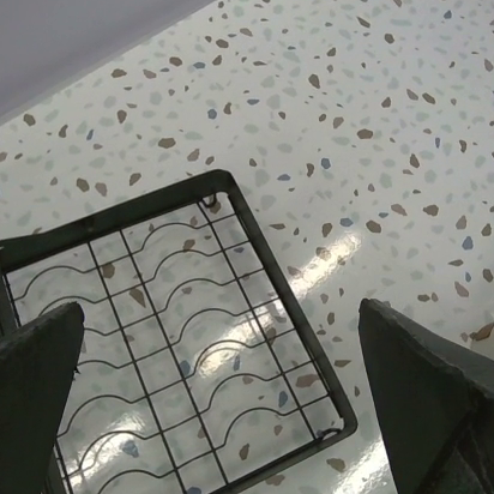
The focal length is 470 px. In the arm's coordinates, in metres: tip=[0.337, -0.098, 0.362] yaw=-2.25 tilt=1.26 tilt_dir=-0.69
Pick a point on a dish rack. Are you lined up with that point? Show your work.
Dish rack: at (206, 389)
Going straight down, the gripper lands at: (226, 397)
Offset right in the image ~ -0.019 m
Offset up in the image ~ 0.008 m
Image right, in the arm's axes = (cos(yaw), sin(yaw)) = (cos(-2.25), sin(-2.25)) = (-0.628, -0.778)
Image up, in the arm's axes = (-sin(yaw), cos(yaw)) = (0.778, -0.628)
Move = offset right * image right + offset up * image up = -0.019 * (-0.628, -0.778) + 0.008 * (0.778, -0.628) = (0.018, 0.010) m
Goal = tip + move = (0.337, -0.098) + (0.018, 0.010) = (0.355, -0.088) m
Length of the move = sqrt(0.018**2 + 0.010**2) = 0.021 m
Lined up (within 0.02 m)? 0.021 >= 0.02, so no
